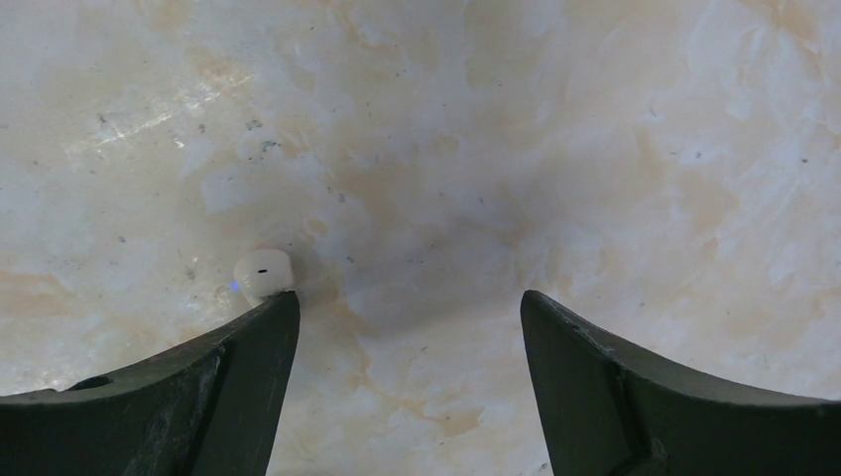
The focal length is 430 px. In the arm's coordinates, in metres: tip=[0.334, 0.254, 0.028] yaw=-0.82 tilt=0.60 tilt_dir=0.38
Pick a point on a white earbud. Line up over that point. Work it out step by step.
White earbud: pixel (264, 277)
Going straight down, the gripper lands at: (402, 287)
Gap right in the picture ≈ -0.048 m
Gap up in the picture ≈ 0.008 m
Picture right, in the arm's axes = (cos(yaw), sin(yaw)) = (cos(-0.82), sin(-0.82)) = (0.682, -0.731)
Picture up, in the arm's axes = (-sin(yaw), cos(yaw)) = (0.731, 0.682)
Move = gap right × picture right + gap up × picture up = -0.048 × (0.682, -0.731) + 0.008 × (0.731, 0.682) = (-0.027, 0.041) m
New position = tip + move = (0.334, 0.254) + (-0.027, 0.041) = (0.307, 0.295) m
Distance to move = √((-0.027)² + 0.041²) = 0.049 m
Lined up to begin with (within 0.02 m)? 0.049 ≥ 0.02, so no
